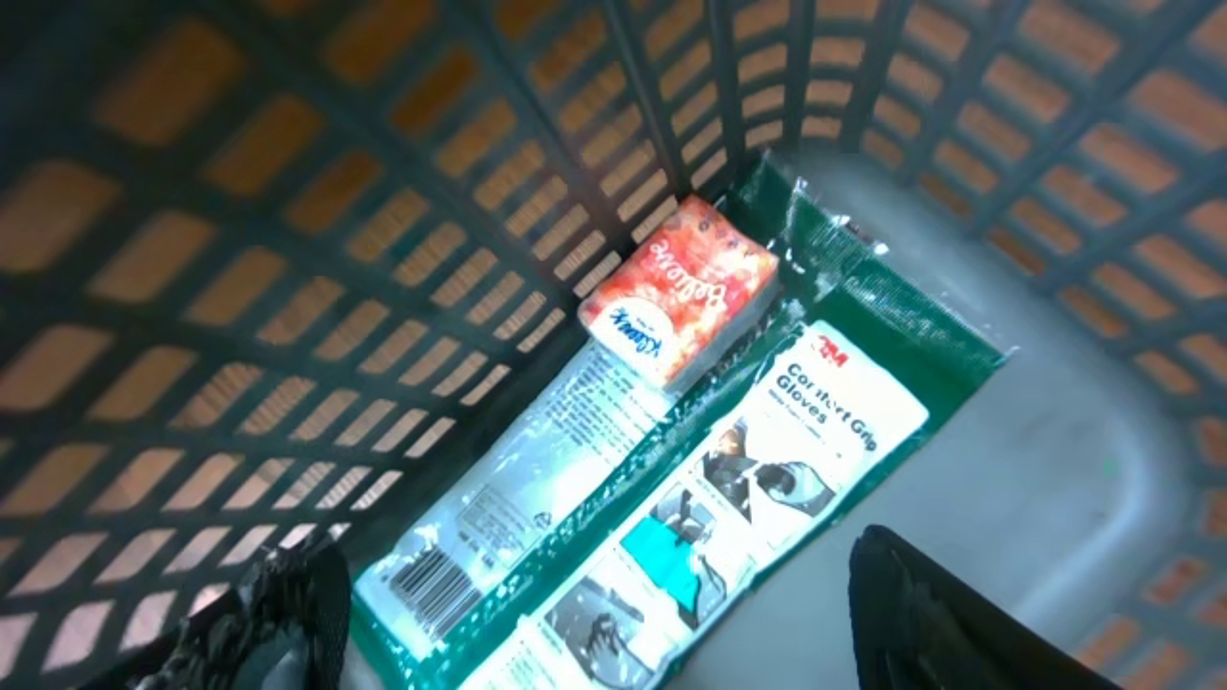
need width of the barcode at (x=432, y=585)
In centimetres, please.
Answer: 3.0
Let me know the depth of the teal packet at (x=857, y=365). In centimetres, please.
Answer: 26.2
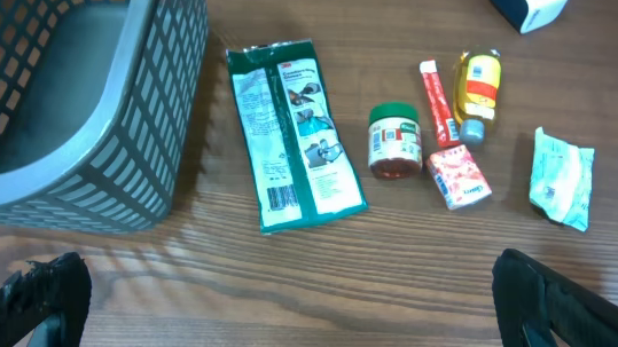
need width of the teal packet at (x=305, y=176)
In centimetres, please.
Answer: 12.4
Let me know the depth of the barcode at (x=282, y=197). In centimetres, please.
Answer: 47.3
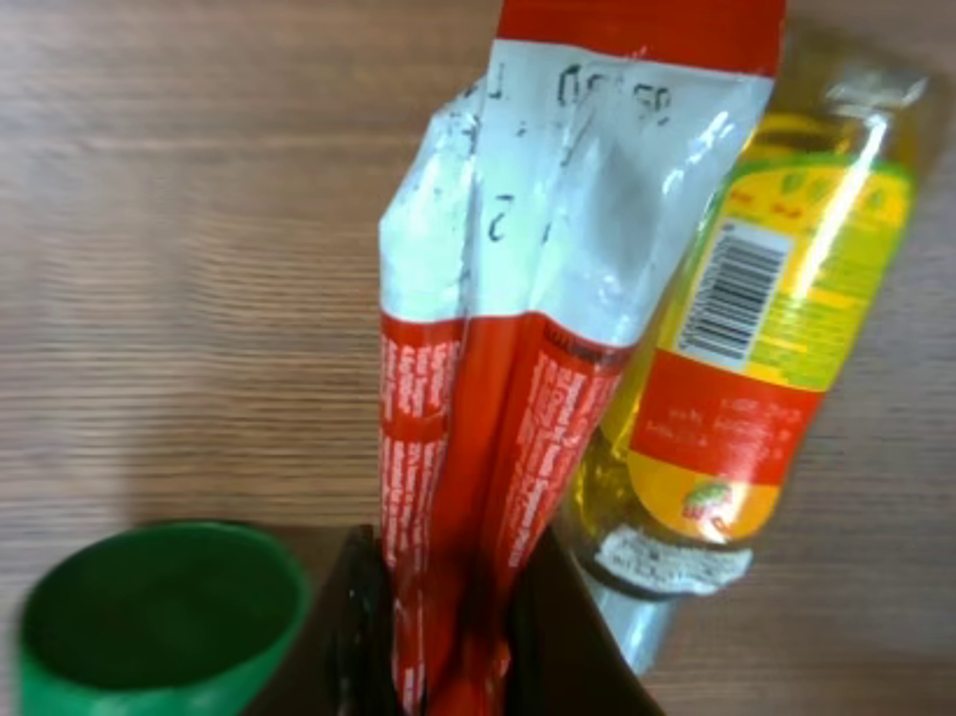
Let me know the depth of the barcode at (x=747, y=260). In centimetres, please.
Answer: 16.3
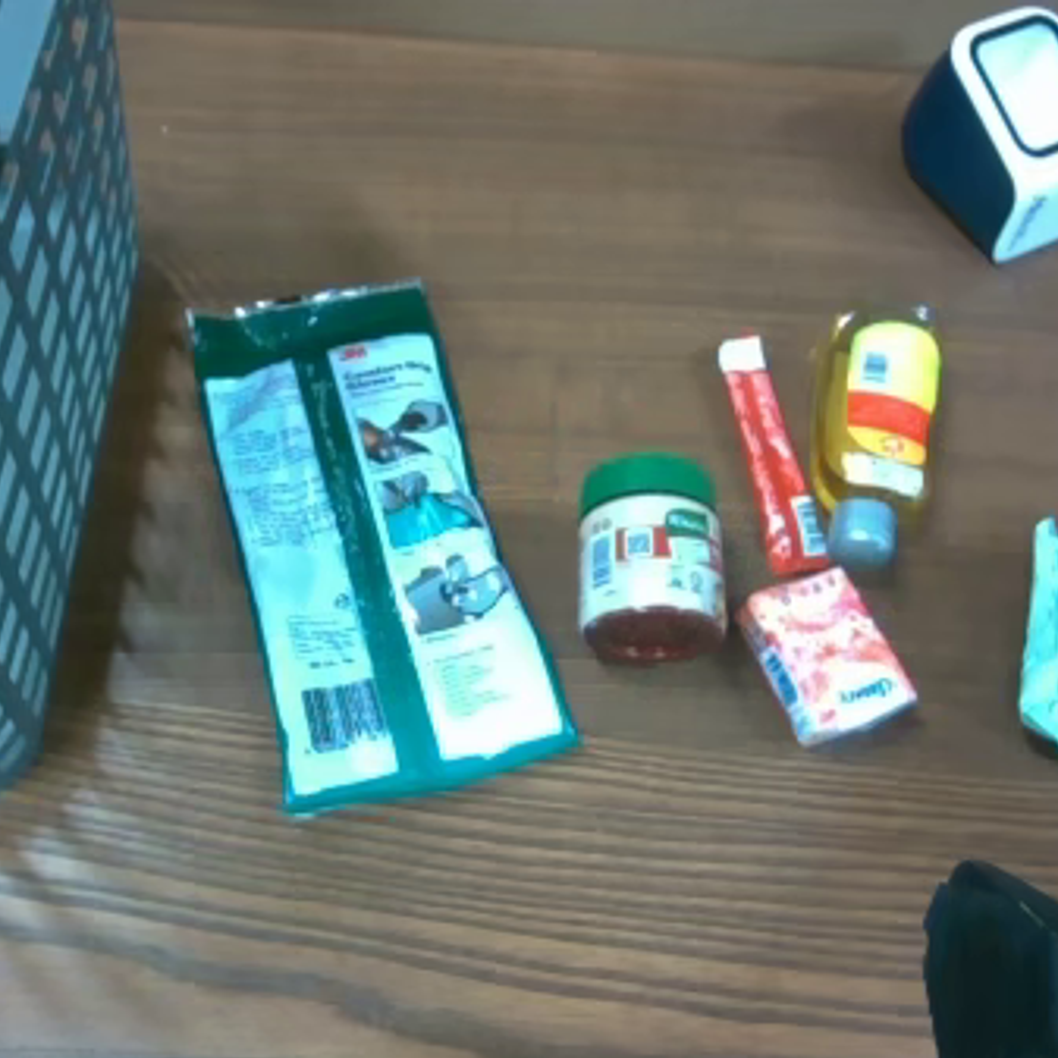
Let me know the depth of the barcode at (x=343, y=707). In centimetres, please.
Answer: 47.5
